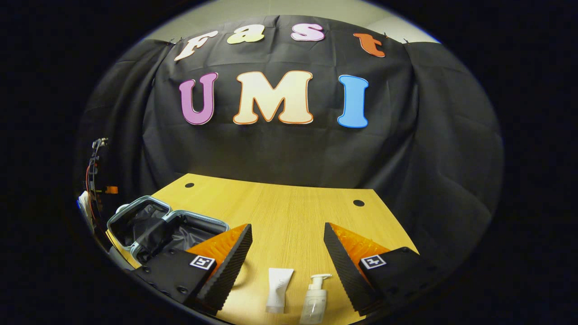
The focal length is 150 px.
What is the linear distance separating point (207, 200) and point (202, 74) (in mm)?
732

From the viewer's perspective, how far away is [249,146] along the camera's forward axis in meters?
0.669

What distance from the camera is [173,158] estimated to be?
27.77 inches

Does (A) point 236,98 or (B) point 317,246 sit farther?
(A) point 236,98

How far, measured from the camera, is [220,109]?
0.590m

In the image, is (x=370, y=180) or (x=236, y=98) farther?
(x=370, y=180)

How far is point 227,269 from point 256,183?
0.660 meters

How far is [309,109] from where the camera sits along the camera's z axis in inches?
23.31

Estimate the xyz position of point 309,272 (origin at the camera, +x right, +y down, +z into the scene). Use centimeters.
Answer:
(5.3, 29.8, 26.2)

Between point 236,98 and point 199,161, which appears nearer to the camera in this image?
point 236,98

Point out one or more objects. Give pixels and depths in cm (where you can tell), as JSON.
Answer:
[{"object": "small clear pump bottle", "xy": [314, 298]}, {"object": "light-blue suitcase", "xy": [136, 215]}, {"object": "white tube", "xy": [278, 289]}, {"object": "wooden table", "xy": [279, 207], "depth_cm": 53.4}]

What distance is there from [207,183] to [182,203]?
203 mm

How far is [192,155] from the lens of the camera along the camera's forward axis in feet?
2.275

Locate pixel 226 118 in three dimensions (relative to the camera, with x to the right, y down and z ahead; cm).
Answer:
(-29.9, -26.6, 60.9)

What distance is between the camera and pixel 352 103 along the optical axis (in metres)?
0.564

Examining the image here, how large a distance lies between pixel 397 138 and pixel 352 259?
79.6 centimetres

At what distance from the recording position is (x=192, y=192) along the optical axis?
0.581 meters

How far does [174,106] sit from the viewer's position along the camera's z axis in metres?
0.565
